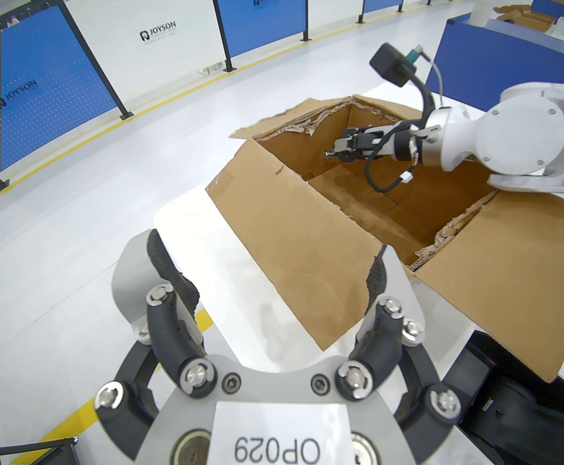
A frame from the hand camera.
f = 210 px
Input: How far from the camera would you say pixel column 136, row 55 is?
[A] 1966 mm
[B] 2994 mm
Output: [A]
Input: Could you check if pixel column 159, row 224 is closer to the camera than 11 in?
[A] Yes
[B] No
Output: [B]
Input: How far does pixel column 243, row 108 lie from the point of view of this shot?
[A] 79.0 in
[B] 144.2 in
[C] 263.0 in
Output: [A]
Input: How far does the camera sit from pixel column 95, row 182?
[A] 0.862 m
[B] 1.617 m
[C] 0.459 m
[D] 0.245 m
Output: [B]
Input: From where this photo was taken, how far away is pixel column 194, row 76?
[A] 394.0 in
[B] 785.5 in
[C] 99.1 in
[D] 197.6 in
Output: [C]
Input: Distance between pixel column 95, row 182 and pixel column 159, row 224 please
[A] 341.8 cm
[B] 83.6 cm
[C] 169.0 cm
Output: [C]
